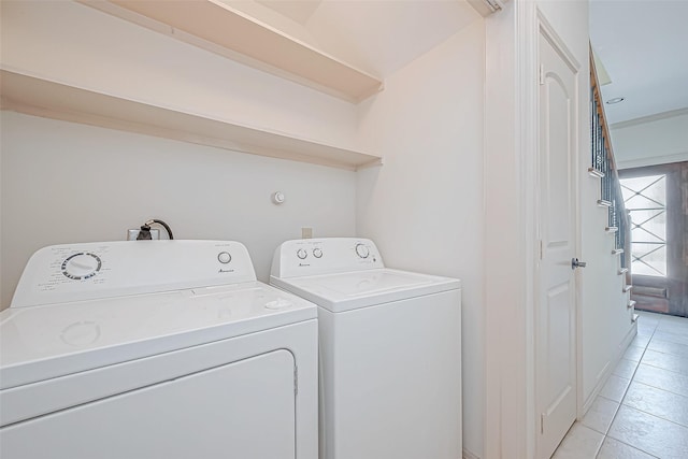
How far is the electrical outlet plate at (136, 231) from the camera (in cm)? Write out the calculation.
Edge pixels: (126, 234), (160, 234)
Physical span ~ 14.7 cm
Span in pixels = 160 - 126 = 34 px
Focal length ~ 270 px
Distance = focal length * physical span / span in pixels = 270 * 14.7 / 34 = 116.7 cm
